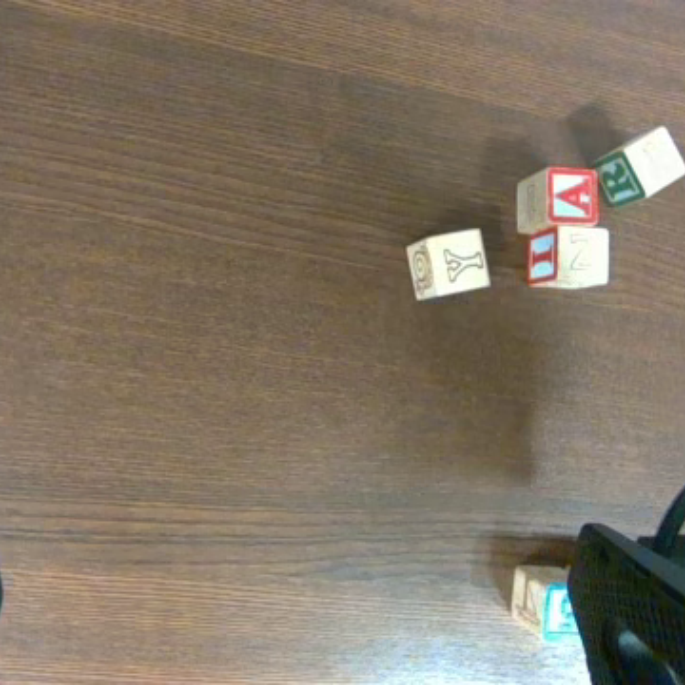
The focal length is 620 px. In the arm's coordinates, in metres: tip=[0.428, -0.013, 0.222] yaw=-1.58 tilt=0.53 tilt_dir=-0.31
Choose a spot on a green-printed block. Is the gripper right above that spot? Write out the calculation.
Green-printed block: pixel (619, 179)
Where the gripper would land: (211, 431)
Error right in the picture ≈ 0.227 m
Error up in the picture ≈ 0.141 m
Picture right, in the arm's axes = (cos(yaw), sin(yaw)) = (cos(-1.58), sin(-1.58)) = (-0.009, -1.000)
Picture up, in the arm's axes = (-sin(yaw), cos(yaw)) = (1.000, -0.009)
Move = error right × picture right + error up × picture up = 0.227 × (-0.009, -1.000) + 0.141 × (1.000, -0.009) = (0.139, -0.228) m
Target = tip + move = (0.428, -0.013) + (0.139, -0.228) = (0.567, -0.241) m
Distance to move = √(0.139² + (-0.228)²) = 0.267 m
Lined up (within 0.02 m)? 0.267 ≥ 0.02, so no
